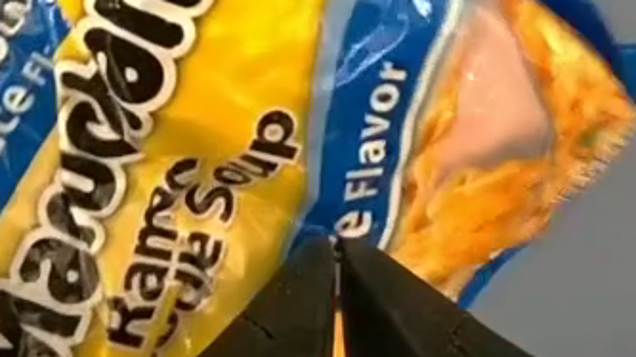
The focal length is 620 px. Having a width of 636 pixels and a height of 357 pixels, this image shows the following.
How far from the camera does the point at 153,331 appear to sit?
103mm

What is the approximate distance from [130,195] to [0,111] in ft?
0.081

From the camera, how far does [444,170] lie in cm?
10.9

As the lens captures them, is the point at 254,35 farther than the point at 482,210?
No

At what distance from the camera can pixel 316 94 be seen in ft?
0.312

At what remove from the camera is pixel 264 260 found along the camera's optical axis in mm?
104

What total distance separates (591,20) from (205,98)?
6.9cm

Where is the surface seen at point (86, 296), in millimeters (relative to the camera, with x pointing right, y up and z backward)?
(-38, -19, -100)

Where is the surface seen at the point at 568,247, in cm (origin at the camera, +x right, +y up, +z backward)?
(7.3, -2.0, -18.7)

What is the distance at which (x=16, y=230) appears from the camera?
97 mm

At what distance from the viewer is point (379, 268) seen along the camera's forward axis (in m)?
0.091

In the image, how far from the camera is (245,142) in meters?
0.096

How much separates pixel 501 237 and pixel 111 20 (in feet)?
0.264

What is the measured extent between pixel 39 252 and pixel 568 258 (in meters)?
0.151

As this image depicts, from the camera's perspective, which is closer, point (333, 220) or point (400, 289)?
point (400, 289)

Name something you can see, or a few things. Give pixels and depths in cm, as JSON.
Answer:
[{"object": "blue-and-yellow Maruchan packet", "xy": [235, 168], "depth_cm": 9.8}]

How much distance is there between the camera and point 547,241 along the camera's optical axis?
0.598 feet
